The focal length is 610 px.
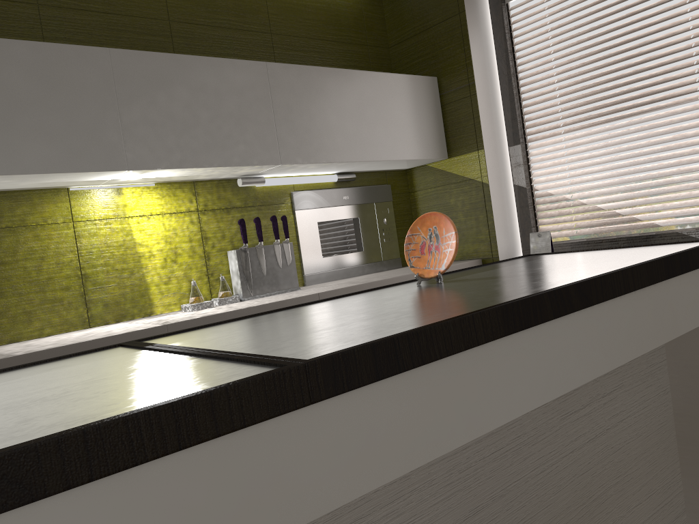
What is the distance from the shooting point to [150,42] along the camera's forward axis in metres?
2.56

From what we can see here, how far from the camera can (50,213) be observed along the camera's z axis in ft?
7.44

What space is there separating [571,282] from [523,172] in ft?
6.56

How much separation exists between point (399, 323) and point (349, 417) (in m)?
0.24

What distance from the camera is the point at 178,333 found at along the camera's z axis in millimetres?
1327

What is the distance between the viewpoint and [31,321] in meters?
2.20

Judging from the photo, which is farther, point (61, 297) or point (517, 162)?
point (517, 162)

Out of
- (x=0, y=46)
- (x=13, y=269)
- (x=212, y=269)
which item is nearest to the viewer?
(x=0, y=46)

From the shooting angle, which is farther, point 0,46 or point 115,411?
point 0,46

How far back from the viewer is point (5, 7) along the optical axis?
2216 mm

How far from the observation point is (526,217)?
308 cm

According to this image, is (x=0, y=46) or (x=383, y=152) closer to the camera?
(x=0, y=46)

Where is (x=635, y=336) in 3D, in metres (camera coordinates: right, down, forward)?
(0.62, 0.16, 1.31)

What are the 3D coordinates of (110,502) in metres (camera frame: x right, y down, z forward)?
(-0.24, 0.24, 0.60)

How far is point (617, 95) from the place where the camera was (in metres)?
2.68

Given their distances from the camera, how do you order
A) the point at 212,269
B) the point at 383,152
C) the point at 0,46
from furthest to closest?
the point at 383,152 > the point at 212,269 > the point at 0,46

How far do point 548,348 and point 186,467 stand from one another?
27.5 inches

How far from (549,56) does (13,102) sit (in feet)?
35.9

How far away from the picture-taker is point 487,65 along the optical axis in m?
3.10

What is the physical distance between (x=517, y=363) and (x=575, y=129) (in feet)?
7.00

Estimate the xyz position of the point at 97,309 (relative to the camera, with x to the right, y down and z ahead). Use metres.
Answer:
(-0.98, 0.18, 2.35)

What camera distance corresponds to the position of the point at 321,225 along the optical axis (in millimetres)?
3046

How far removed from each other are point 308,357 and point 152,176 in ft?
5.70
